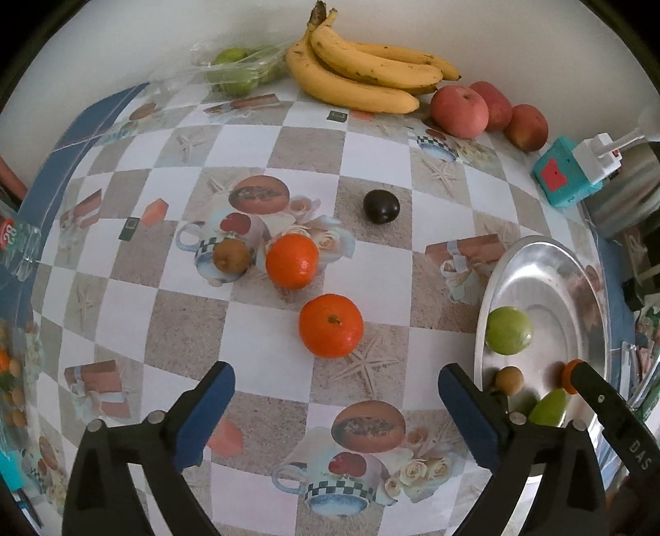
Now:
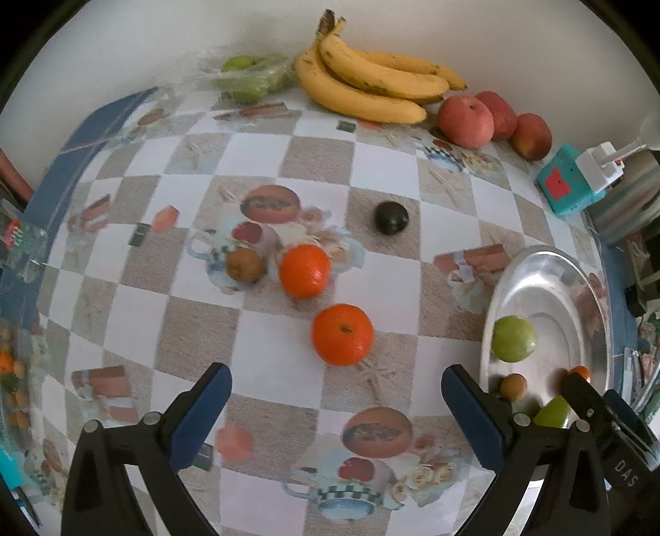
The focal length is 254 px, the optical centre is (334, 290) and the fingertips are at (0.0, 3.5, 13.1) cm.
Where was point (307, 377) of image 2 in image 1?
[295, 369]
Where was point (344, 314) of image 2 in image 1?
[333, 305]
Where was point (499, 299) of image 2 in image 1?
[494, 290]
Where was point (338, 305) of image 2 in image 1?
[326, 296]
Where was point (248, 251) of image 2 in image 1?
[236, 242]
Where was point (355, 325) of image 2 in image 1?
[344, 316]
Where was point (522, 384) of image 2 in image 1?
[518, 377]
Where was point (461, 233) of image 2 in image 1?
[454, 223]
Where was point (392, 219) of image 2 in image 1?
[382, 208]
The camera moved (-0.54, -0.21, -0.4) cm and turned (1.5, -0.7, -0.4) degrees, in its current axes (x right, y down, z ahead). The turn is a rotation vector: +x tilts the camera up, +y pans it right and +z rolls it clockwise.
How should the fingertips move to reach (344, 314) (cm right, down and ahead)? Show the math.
Match in image 1: (333, 305)
Lens distortion: small
Corrected for the turn = (333, 305) rotated by (-1.5, 0.7, 0.4) degrees = (336, 312)
Shift in x = 336 - 344 = -8 px, too small to triangulate
Estimated depth ~ 15.3 cm
Right of the camera = (x - centre x) * depth / focal length = (344 - 334) * 15.3 / 254 = 0.6 cm
Down from the camera = (y - centre y) * depth / focal length = (314 - 290) * 15.3 / 254 = 1.4 cm
From the fingertips = (right, down, depth) - fingertips = (0.6, 1.4, 15.3) - (0.0, 3.5, 13.1) = (0.6, -2.1, 2.2) cm
Is that point where the fingertips would close? no
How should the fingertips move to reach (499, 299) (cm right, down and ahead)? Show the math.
Match in image 1: (494, 290)
Lens distortion: too large to triangulate
Estimated depth ~ 16.3 cm
Right of the camera ~ 12.5 cm
Down from the camera ~ 0.7 cm
From the fingertips = (right, down, depth) - fingertips = (12.5, 0.7, 16.3) - (0.0, 3.5, 13.1) = (12.5, -2.8, 3.2) cm
Is that point where the fingertips would close? no
